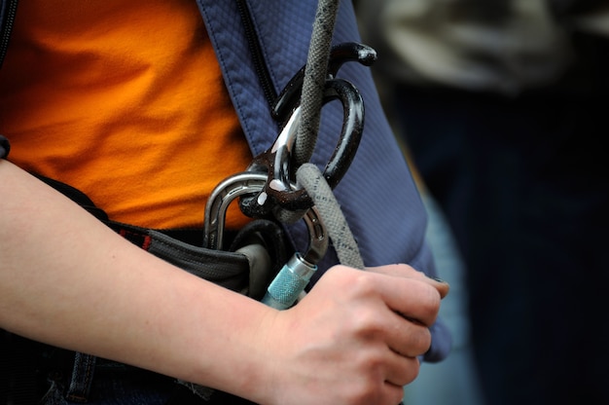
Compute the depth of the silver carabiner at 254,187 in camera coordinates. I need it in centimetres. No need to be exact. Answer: 71 centimetres
